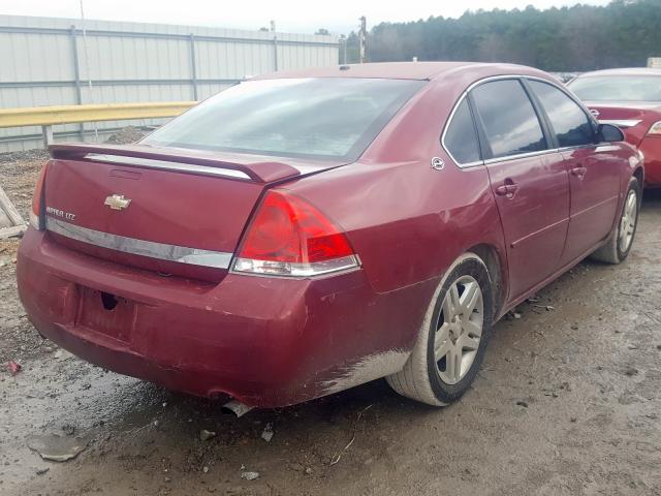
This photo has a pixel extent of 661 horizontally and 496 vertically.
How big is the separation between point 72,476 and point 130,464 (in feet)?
0.71

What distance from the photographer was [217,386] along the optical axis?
2311 millimetres

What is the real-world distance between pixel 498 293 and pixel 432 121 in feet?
3.23

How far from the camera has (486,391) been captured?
10.6ft

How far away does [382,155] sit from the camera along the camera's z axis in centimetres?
268

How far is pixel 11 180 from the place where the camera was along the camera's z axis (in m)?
8.15

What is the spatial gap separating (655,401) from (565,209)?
1.23m

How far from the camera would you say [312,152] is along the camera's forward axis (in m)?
2.81

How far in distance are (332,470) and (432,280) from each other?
0.86 metres

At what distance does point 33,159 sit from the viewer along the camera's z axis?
10438mm

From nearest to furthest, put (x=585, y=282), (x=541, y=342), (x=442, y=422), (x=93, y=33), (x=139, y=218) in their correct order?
(x=139, y=218), (x=442, y=422), (x=541, y=342), (x=585, y=282), (x=93, y=33)

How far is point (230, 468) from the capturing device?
102 inches

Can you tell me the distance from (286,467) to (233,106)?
6.05 feet

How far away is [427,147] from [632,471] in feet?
5.10

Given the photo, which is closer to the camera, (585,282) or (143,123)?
(585,282)

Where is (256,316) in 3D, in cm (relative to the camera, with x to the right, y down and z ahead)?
(-25, 23, 217)

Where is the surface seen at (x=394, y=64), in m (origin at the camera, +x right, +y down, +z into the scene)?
(0.35, -1.02, 3.63)

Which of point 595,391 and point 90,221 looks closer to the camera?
point 90,221

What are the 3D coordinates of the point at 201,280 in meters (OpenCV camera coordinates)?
(-0.46, 0.12, 2.31)

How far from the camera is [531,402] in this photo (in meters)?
3.11

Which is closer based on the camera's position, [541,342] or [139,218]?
[139,218]

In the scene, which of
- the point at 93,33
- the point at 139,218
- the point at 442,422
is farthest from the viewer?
the point at 93,33

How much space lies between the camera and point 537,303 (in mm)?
4469
